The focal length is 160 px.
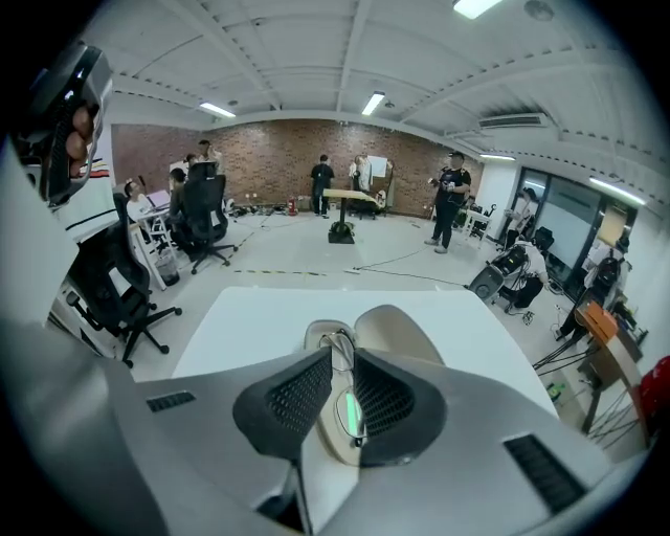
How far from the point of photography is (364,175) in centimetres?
344.3

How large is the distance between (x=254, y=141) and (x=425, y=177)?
472.1 cm

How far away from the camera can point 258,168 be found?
3545 mm

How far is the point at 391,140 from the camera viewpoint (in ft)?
10.792

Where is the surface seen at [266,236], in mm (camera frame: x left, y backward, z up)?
(1198, -2458, 597)

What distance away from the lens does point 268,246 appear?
7.022 ft

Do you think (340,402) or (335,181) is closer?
(340,402)

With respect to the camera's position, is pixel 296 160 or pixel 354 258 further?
pixel 296 160

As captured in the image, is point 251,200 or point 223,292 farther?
point 251,200

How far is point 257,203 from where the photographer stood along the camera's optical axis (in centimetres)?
398.5

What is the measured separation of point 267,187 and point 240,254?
2.894 m

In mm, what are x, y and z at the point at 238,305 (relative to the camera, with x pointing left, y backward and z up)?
(177, -249, -58)

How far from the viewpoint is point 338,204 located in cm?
414.6

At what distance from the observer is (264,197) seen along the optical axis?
3.923 m

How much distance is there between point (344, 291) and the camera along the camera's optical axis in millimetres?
302

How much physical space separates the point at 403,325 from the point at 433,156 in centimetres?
519.6

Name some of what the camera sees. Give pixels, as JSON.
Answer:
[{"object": "glasses case", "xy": [389, 327]}]

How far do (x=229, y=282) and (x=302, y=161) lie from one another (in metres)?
3.650
